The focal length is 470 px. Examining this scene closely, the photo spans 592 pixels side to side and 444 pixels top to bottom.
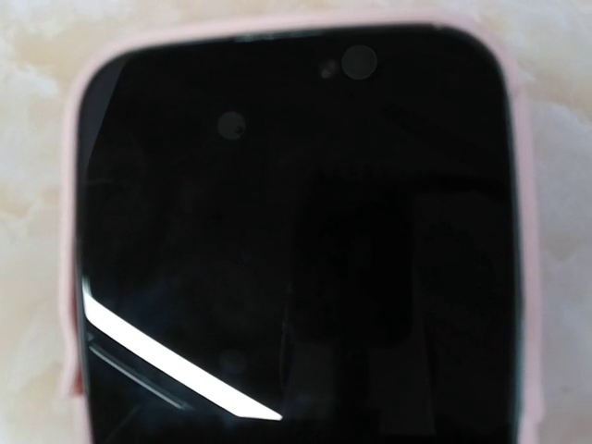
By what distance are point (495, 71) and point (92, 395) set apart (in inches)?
5.19

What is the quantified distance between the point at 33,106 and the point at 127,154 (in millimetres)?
34

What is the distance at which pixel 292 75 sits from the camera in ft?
0.38

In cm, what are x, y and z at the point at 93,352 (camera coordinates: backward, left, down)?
(-10.1, 4.5, 3.0)

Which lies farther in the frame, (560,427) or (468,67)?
(468,67)

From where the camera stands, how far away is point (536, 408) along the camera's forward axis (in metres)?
0.10

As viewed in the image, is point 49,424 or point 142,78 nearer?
point 49,424

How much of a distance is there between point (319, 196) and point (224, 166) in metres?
0.02

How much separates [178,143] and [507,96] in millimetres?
87

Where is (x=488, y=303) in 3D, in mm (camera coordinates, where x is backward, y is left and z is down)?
(-102, -45, 19)

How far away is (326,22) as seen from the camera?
123 mm

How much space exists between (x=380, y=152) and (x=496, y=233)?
0.03m

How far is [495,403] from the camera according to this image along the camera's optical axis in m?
0.10

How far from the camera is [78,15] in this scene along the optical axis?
0.12m

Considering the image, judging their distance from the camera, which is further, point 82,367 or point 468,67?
point 468,67

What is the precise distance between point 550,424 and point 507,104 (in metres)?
0.08

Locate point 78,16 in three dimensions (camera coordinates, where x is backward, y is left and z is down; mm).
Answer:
(-123, 62, -60)

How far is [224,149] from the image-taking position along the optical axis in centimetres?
10.8

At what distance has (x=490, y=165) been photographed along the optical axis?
0.369 ft

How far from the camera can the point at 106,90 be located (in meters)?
0.12

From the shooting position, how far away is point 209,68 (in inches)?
4.63
